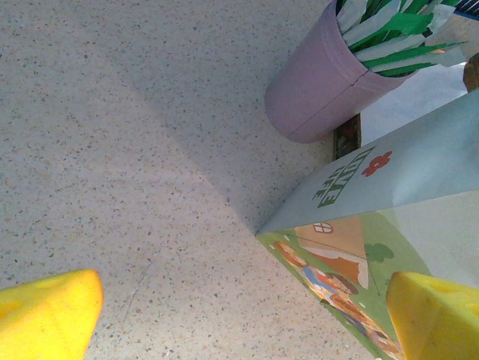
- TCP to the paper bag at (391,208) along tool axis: 4.7 cm.
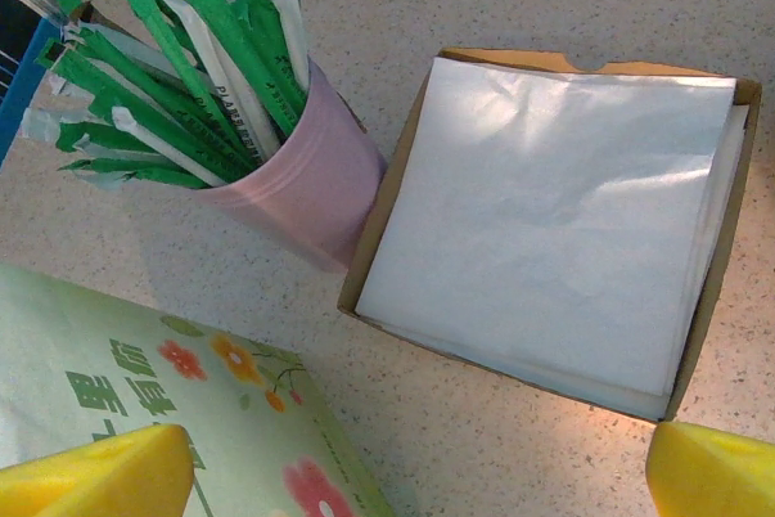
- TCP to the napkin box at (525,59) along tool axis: 31.7 cm.
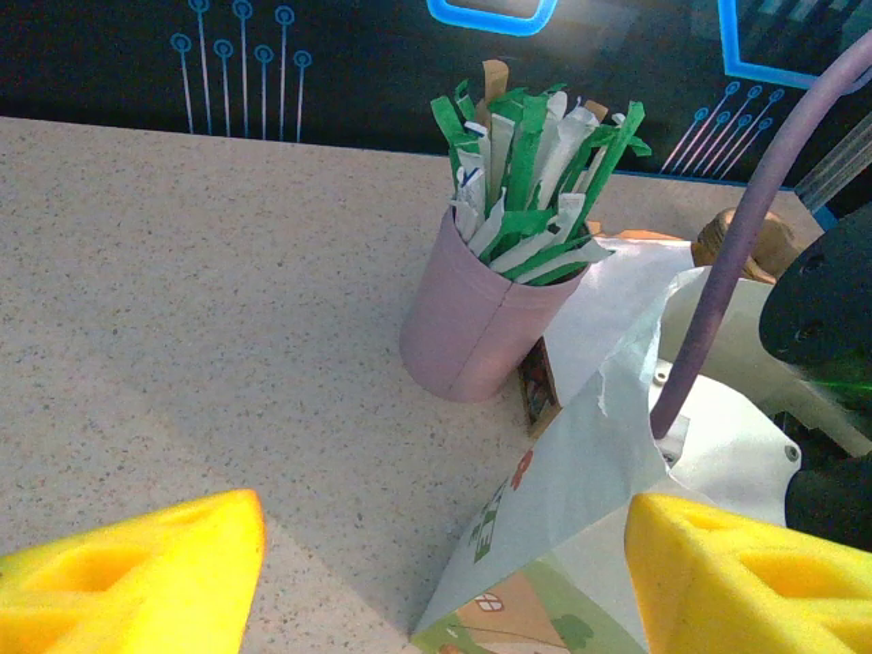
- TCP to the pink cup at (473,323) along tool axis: 25.4 cm.
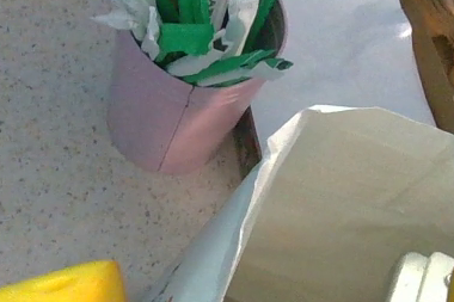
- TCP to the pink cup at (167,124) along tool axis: 19.9 cm.
